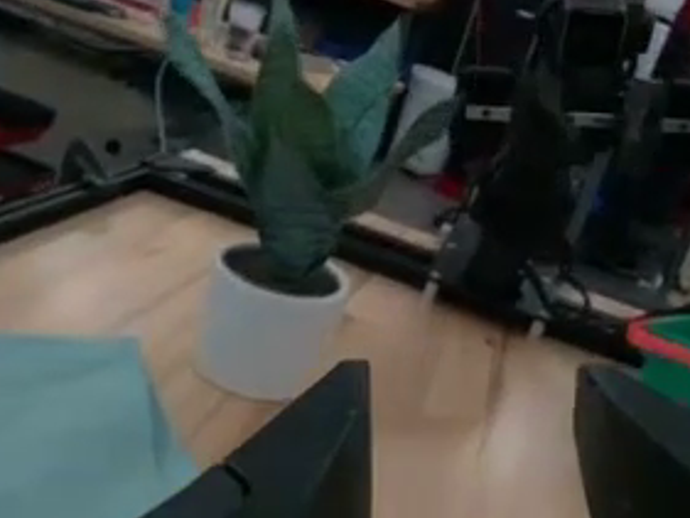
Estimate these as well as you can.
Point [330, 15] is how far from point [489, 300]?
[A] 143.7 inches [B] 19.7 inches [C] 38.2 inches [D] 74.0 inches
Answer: [A] 143.7 inches
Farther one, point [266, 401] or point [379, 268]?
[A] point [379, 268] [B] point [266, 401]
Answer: [A] point [379, 268]
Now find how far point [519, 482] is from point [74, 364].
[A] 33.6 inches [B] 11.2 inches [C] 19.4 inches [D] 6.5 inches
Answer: [B] 11.2 inches
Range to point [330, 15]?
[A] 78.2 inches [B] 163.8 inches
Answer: [B] 163.8 inches
